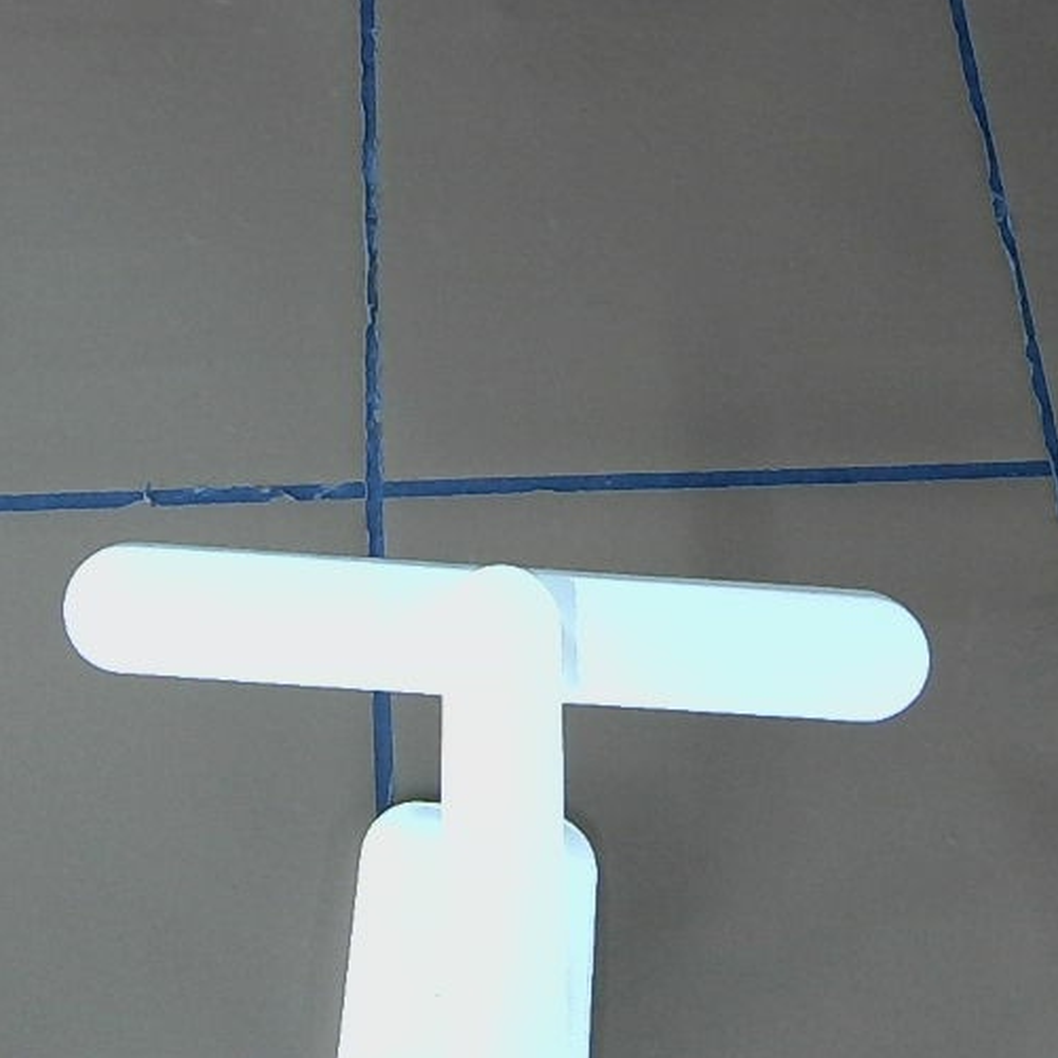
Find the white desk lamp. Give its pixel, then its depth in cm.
(476, 917), 42.3 cm
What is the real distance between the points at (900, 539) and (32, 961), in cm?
51.7
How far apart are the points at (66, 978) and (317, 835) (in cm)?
14.0
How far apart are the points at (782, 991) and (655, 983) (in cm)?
6.5
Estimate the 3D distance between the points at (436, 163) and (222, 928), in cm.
45.8
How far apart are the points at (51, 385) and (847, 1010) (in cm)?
54.6
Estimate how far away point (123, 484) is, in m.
0.833
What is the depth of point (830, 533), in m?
0.839
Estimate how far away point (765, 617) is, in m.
0.467
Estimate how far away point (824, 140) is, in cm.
94.4
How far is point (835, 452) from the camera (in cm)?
85.3
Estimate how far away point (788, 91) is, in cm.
96.3
